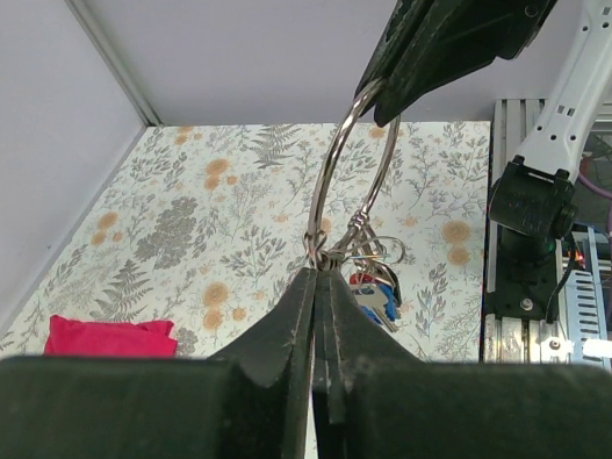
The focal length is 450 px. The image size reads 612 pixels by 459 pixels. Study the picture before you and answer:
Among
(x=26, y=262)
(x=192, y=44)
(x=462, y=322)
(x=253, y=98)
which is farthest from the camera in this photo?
(x=253, y=98)

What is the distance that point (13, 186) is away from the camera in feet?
2.485

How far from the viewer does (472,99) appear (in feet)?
2.558

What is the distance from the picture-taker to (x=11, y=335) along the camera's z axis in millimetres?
723

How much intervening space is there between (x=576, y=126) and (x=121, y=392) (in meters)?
0.519

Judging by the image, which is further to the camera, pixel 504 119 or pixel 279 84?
pixel 279 84

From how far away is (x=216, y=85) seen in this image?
2.987ft

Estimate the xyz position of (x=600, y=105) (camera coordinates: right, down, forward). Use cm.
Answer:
(30.5, -12.8, 44.8)

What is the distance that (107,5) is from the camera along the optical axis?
828mm

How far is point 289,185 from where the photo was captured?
769 millimetres

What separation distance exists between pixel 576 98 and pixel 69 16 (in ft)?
2.772

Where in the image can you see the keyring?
(345, 170)

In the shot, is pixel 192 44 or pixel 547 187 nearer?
pixel 547 187

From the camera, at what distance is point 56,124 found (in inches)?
32.36

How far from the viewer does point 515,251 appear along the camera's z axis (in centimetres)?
54.4

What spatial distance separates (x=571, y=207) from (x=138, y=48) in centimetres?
81.4

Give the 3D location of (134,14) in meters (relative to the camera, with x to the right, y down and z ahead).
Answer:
(-0.315, -0.395, 0.830)

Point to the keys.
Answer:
(379,287)

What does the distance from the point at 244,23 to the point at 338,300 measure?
782mm
